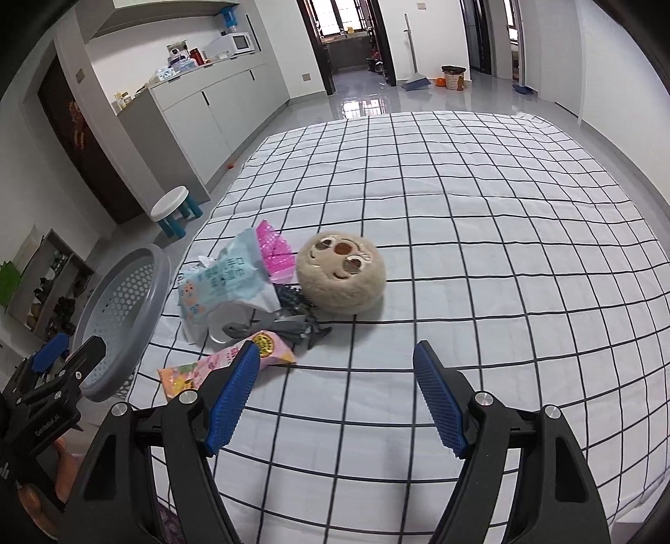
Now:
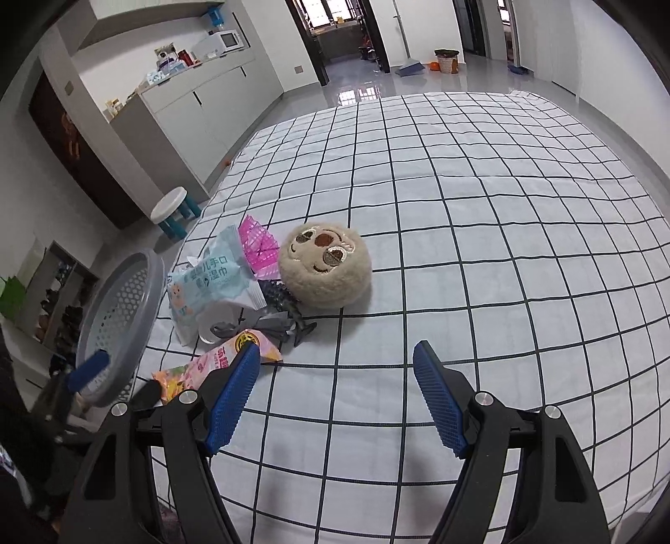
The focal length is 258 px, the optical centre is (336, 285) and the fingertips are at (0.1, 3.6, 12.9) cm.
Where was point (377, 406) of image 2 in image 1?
[389, 408]
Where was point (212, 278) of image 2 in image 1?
[228, 278]
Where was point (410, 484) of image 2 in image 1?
[419, 482]
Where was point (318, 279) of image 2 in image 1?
[338, 285]
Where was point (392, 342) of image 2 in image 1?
[403, 348]
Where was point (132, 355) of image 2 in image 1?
[134, 350]
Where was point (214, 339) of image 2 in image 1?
[225, 338]
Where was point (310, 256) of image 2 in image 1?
[330, 263]
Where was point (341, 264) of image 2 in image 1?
[360, 272]
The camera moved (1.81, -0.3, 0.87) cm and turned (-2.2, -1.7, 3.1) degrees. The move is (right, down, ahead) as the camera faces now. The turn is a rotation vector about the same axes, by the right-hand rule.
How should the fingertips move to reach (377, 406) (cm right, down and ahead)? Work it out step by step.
Match in image 1: (389, 408)
Lens distortion: too large to triangulate
Estimated depth ~ 14.9 cm
Right of the camera ~ 2.6 cm
Down from the camera ~ 7.7 cm
Offset = (right, down, depth) - fingertips = (2.6, 7.7, 14.9) - (0.1, 3.6, 12.9) = (2.5, 4.1, 2.0) cm
Is that point where the fingertips would close? no
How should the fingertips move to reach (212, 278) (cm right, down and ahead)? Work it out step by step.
Match in image 1: (228, 278)
Lens distortion: too large to triangulate
Estimated depth ~ 19.0 cm
Right of the camera ~ -10.0 cm
Down from the camera ~ -0.5 cm
Offset = (right, down, depth) - fingertips = (-10.0, -0.5, 19.0) - (0.1, 3.6, 12.9) = (-10.1, -4.1, 6.1) cm
Is that point where the fingertips would close? no
